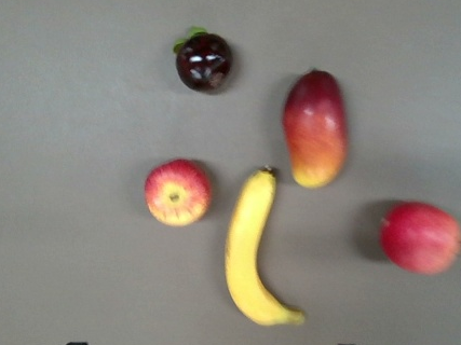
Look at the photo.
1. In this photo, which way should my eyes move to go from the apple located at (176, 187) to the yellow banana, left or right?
Right.
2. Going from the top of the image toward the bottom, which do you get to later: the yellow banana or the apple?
The yellow banana.
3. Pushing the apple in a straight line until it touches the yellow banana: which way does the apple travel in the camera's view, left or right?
Right.
